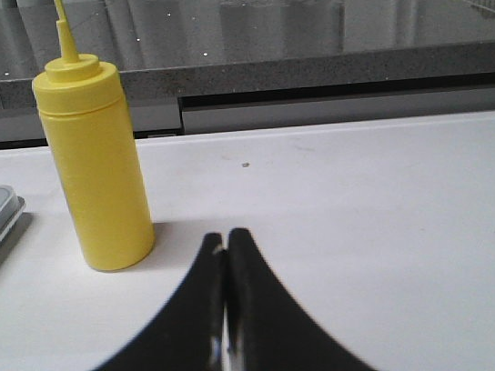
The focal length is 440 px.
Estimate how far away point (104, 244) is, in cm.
35.6
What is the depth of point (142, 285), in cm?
35.2
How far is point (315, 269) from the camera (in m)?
0.351
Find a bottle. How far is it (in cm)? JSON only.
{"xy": [80, 98], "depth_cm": 30.3}
